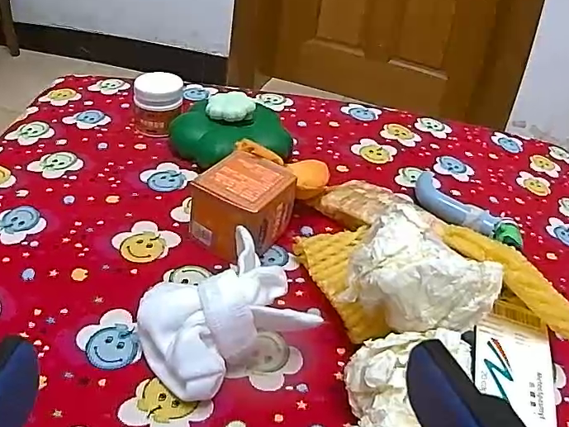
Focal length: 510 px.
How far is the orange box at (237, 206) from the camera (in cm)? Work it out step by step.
True size: about 6.7 cm
Edge pixels: (201, 243), (281, 163)
Apparent size = sqrt((281 - 201)^2 + (243 - 163)^2) = 113 px
Distance from the camera = focal length * true size / apparent size = 510 * 6.7 / 113 = 30.2 cm
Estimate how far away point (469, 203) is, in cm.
36.8
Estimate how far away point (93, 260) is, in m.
0.29
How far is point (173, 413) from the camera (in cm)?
21.4
